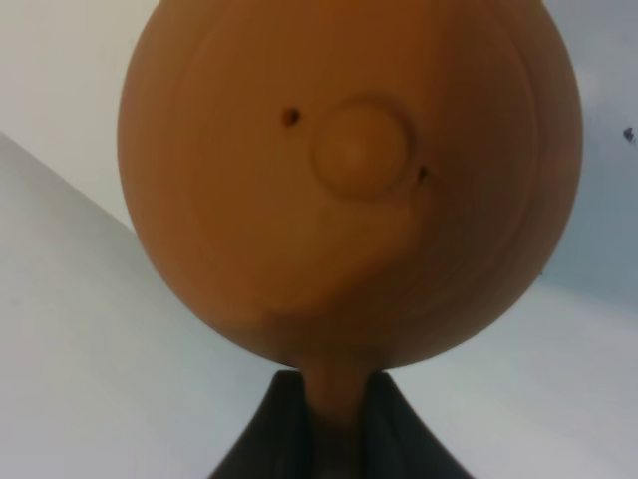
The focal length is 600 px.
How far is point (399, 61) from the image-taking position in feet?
0.287

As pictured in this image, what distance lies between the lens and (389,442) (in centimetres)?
9.1

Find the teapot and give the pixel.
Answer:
(349, 180)

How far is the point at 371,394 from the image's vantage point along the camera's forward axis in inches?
4.16

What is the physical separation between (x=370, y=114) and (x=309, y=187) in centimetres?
1.4

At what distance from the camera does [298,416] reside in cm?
9.9

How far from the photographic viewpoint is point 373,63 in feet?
0.287

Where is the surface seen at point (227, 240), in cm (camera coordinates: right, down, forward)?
(-1.5, 0.0, 9.7)

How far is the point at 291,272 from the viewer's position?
3.78 inches

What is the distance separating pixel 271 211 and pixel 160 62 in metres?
0.029

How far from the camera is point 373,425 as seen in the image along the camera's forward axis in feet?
0.320

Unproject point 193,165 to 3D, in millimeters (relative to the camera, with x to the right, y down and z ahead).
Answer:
(-20, -12, 95)

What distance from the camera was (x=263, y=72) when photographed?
0.090 meters

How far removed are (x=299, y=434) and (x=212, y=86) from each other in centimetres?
5.5
